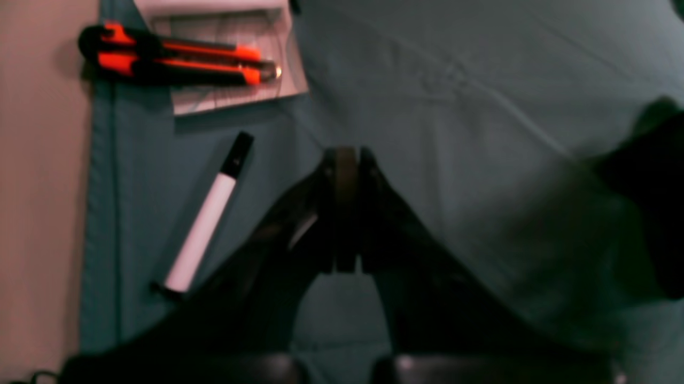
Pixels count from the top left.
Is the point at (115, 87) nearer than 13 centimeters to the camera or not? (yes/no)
no

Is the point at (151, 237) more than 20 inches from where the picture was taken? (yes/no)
no

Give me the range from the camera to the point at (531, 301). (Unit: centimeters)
27.2 centimeters

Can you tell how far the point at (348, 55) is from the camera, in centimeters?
27.8 centimeters

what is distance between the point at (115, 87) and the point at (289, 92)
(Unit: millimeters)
144 millimeters

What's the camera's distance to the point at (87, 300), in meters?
0.224 meters

